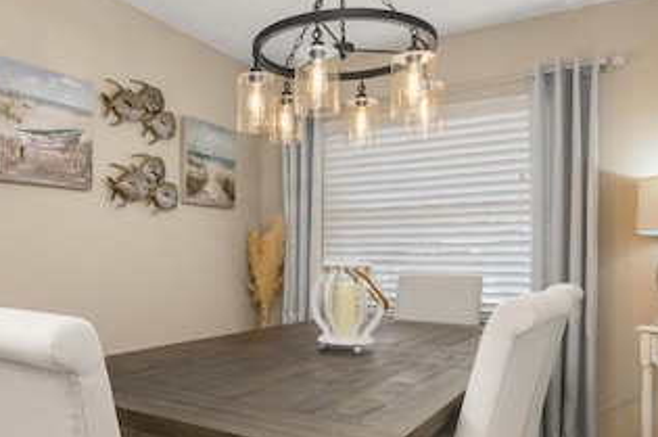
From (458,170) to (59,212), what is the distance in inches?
89.4

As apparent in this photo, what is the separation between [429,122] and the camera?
2.25m

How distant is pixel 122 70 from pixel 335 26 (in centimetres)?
129

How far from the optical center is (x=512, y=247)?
11.6 feet

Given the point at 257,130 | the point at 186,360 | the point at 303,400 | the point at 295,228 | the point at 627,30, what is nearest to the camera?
the point at 303,400

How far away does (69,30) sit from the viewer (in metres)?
2.77

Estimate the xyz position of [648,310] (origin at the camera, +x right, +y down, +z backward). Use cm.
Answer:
(154, 47, -317)

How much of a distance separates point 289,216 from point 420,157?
3.02 ft

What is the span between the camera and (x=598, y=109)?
3325 millimetres

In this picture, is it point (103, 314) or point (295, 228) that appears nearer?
point (103, 314)

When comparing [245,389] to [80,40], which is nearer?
[245,389]

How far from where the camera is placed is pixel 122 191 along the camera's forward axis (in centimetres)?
299

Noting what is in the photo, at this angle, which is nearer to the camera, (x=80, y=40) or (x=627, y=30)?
(x=80, y=40)

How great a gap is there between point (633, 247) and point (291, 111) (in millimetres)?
1975

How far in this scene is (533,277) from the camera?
11.1 feet

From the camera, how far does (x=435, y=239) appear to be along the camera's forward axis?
3752 mm

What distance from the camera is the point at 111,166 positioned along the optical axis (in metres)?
2.95

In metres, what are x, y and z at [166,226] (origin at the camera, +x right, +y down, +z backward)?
(-0.93, 0.05, -3.32)

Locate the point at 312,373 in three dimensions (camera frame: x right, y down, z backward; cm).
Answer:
(-6, 46, -174)

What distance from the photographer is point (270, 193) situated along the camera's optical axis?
428 cm

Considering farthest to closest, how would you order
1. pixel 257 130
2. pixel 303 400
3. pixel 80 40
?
pixel 80 40, pixel 257 130, pixel 303 400

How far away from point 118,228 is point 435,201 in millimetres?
1887

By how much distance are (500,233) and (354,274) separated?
1519mm
